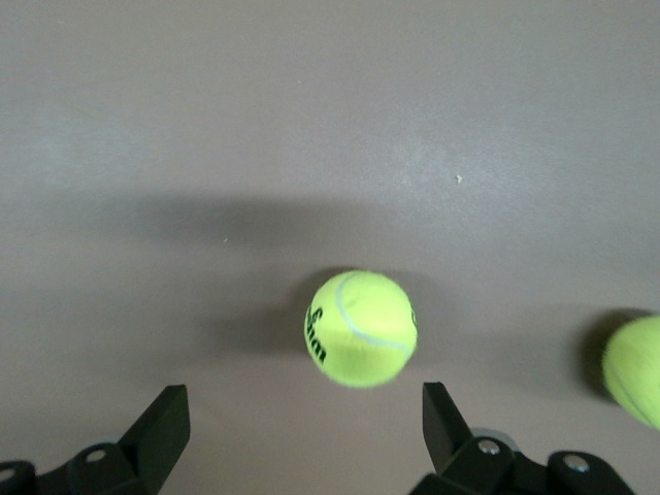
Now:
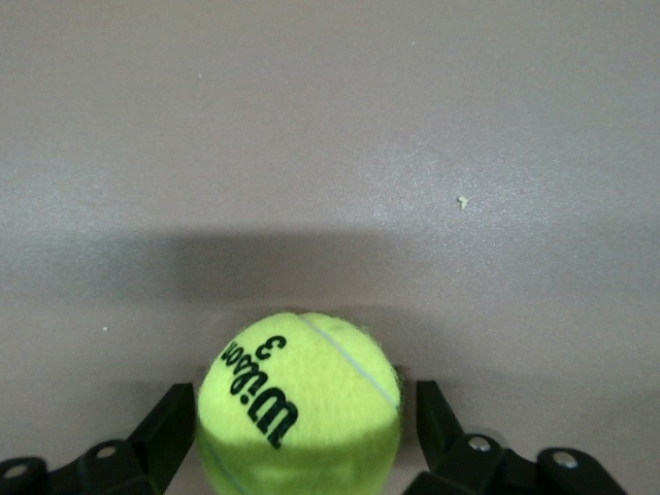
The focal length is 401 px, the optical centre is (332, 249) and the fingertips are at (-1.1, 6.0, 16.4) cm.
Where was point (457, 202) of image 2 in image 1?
[455, 178]
